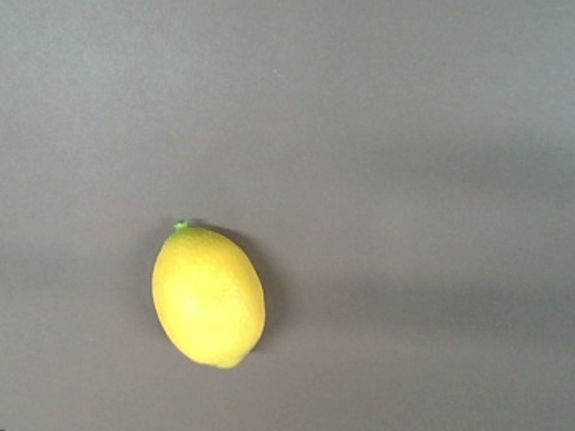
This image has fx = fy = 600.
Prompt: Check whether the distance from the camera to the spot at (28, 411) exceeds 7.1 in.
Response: yes

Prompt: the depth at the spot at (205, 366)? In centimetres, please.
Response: 40.2 cm

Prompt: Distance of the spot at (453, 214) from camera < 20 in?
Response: yes

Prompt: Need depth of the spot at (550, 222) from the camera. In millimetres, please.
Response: 381 mm

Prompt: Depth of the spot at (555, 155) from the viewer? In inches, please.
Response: 14.7 in

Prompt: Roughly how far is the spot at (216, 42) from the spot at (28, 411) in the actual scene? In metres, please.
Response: 0.288 m

